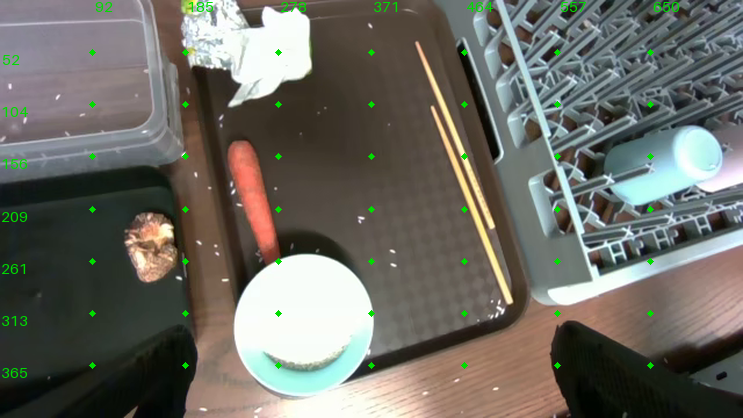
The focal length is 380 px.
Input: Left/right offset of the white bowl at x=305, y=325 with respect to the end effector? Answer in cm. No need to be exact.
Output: left 7 cm
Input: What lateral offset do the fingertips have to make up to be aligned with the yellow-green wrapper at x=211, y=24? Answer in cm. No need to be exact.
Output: left 16 cm
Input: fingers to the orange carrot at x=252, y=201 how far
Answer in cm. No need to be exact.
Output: 30 cm
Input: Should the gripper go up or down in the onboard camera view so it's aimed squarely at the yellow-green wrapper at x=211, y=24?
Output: up
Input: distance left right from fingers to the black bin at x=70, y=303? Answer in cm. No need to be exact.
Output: left 28 cm
